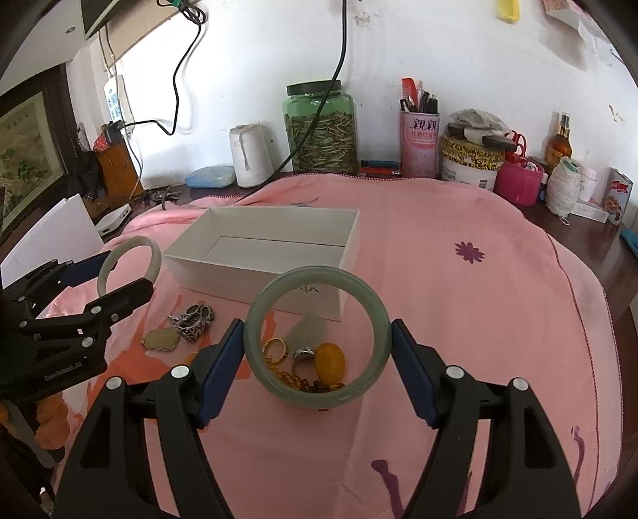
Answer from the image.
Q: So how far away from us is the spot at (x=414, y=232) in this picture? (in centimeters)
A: About 26.2 centimeters.
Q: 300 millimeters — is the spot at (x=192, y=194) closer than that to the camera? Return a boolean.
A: False
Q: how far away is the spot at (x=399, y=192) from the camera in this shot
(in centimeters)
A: About 32.9 centimeters.
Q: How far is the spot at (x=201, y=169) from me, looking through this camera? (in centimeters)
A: About 50.9 centimeters.
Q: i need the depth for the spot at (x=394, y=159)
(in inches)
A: About 15.9 inches.
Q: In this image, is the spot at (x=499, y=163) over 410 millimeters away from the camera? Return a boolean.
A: False
